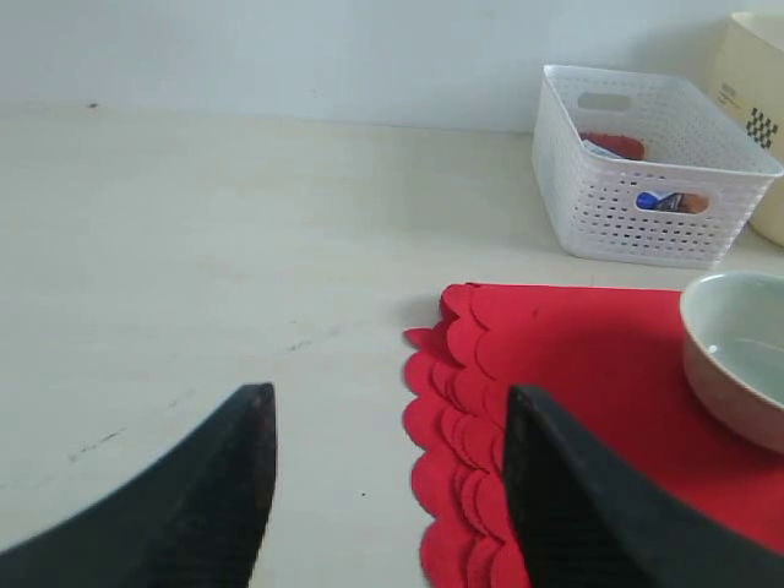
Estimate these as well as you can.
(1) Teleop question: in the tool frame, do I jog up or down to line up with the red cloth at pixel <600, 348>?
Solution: For pointing at the red cloth at pixel <600, 348>, the required vertical shift in the gripper's own frame is down.
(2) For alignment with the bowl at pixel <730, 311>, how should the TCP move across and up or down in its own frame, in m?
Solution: Aligning the claw with the bowl at pixel <730, 311> in the gripper's frame takes 0.21 metres to the right and 0.09 metres down.
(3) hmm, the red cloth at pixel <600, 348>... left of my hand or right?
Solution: The answer is right.
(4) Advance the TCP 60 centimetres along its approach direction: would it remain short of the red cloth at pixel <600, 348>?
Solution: no
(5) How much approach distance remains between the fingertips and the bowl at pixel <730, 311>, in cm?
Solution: 25 centimetres from the fingertips.
